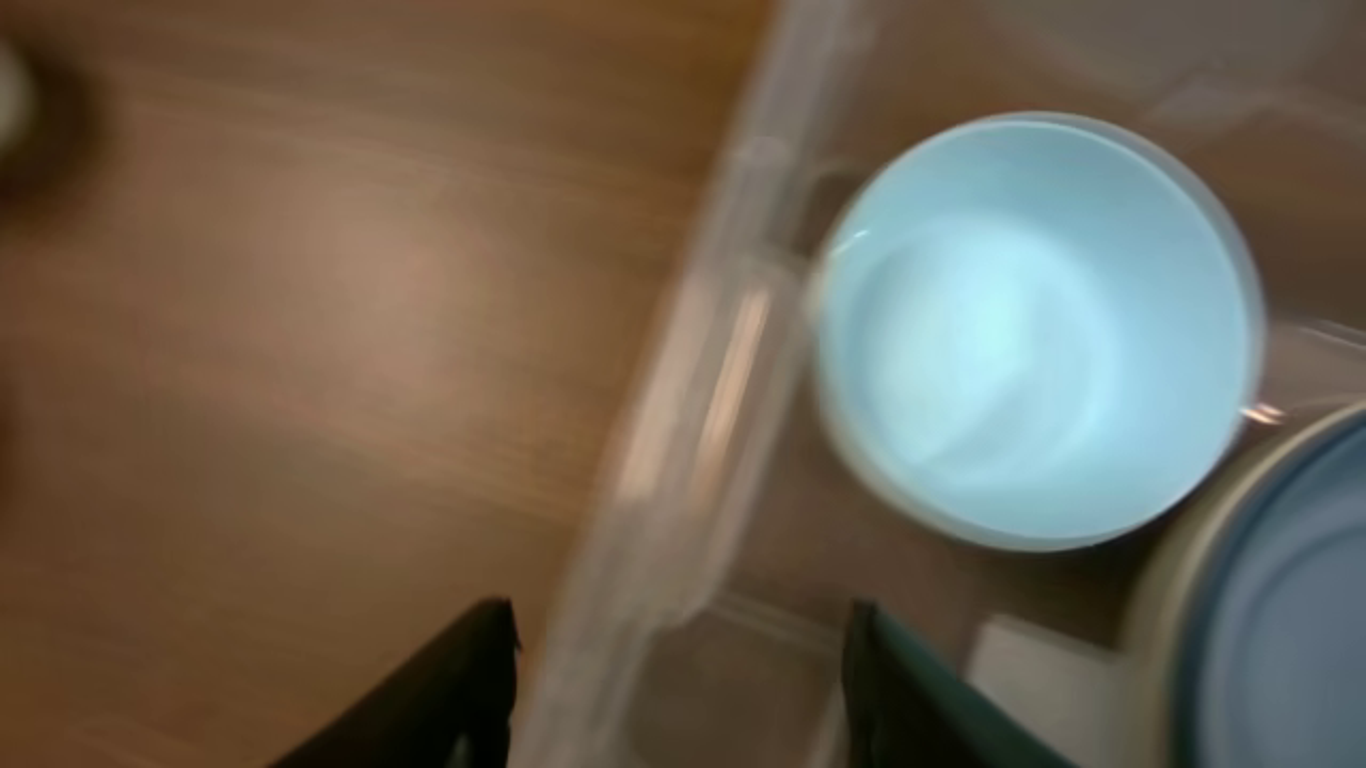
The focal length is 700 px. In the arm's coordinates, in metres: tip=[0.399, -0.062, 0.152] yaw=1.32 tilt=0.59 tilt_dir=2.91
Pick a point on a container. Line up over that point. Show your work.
Container: pixel (737, 542)
Spot straight below the gripper: (686, 535)
Offset right in the image: about 0.019 m
Offset up in the image: about -0.002 m
Image right, in the arm's axes = (cos(yaw), sin(yaw)) = (cos(1.32), sin(1.32)) = (0.248, 0.969)
Image up, in the arm's axes = (-sin(yaw), cos(yaw)) = (-0.969, 0.248)
Move = offset right * image right + offset up * image up = 0.019 * (0.248, 0.969) + (-0.002) * (-0.969, 0.248) = (0.007, 0.018) m
Goal = tip + move = (0.399, -0.062) + (0.007, 0.018) = (0.406, -0.044) m
Distance to move = sqrt(0.007^2 + 0.018^2) = 0.019 m
Lined up before moving (within 0.02 m)? 0.019 < 0.02, so yes
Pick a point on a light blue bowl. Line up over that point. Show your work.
Light blue bowl: pixel (1040, 327)
Spot straight below the gripper: (686, 535)
Offset right in the image: about 0.118 m
Offset up in the image: about 0.072 m
Image right, in the arm's axes = (cos(yaw), sin(yaw)) = (cos(1.32), sin(1.32)) = (0.248, 0.969)
Image up, in the arm's axes = (-sin(yaw), cos(yaw)) = (-0.969, 0.248)
Move = offset right * image right + offset up * image up = 0.118 * (0.248, 0.969) + 0.072 * (-0.969, 0.248) = (-0.041, 0.132) m
Goal = tip + move = (0.399, -0.062) + (-0.041, 0.132) = (0.358, 0.070) m
Distance to move = sqrt((-0.041)^2 + 0.132^2) = 0.138 m
Lined up before moving (within 0.02 m)? 0.138 >= 0.02, so no
